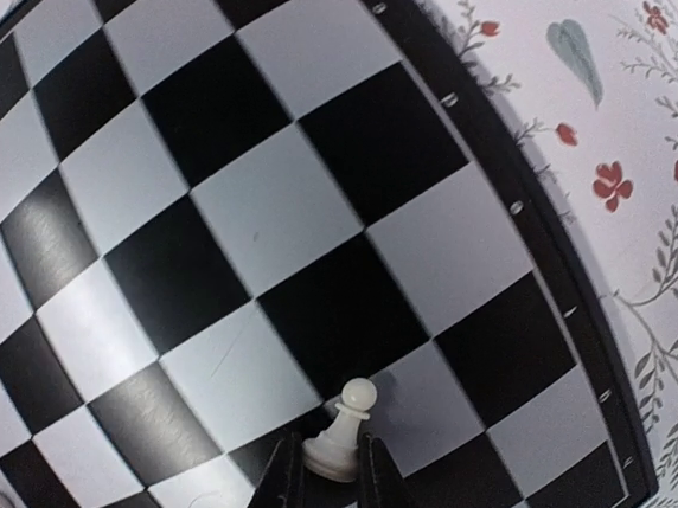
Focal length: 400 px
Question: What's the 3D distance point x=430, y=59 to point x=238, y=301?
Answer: approximately 78 mm

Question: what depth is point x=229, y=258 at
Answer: approximately 96 mm

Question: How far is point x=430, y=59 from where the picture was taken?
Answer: approximately 94 mm

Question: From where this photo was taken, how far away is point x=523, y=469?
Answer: approximately 98 mm

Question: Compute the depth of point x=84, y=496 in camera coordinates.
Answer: approximately 99 mm

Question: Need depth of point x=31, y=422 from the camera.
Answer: approximately 98 mm

